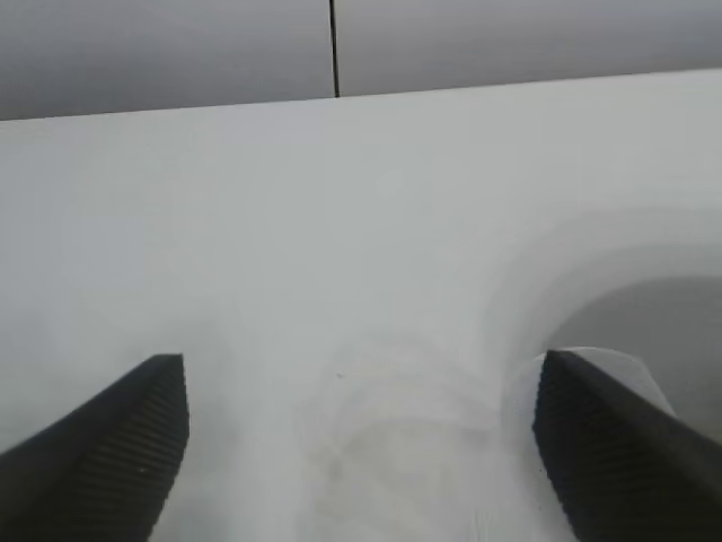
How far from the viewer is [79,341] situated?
0.990 feet

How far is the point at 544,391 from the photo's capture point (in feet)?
0.394

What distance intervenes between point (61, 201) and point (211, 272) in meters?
0.118

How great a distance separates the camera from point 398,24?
0.487 metres

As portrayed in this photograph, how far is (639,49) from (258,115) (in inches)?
13.82

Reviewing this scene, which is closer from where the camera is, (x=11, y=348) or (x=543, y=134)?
(x=11, y=348)

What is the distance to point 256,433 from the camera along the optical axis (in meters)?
0.267

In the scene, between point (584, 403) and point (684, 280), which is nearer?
point (584, 403)

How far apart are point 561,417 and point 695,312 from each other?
9.03 inches

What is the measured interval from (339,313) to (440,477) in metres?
0.097

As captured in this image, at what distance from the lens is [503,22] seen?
495 millimetres

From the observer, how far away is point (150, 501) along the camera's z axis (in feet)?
0.346

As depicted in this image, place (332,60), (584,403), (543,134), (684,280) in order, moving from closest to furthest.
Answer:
1. (584,403)
2. (684,280)
3. (543,134)
4. (332,60)

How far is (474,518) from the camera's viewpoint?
0.241 metres

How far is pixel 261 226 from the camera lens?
0.348 meters

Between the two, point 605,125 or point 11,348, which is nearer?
point 11,348

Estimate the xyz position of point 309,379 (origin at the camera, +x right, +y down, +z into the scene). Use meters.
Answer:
(-0.028, 0.060, 0.283)

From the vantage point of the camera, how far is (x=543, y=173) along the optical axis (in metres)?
0.371

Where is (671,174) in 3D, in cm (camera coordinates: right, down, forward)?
(19.0, -5.1, 36.8)

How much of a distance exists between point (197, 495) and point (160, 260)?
0.447ft

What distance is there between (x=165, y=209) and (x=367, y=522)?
21.9 cm

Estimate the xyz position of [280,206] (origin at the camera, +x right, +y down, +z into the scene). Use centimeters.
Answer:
(-5.4, -3.1, 35.8)

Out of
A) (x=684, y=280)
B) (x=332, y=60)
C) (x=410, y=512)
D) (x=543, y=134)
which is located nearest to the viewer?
(x=410, y=512)
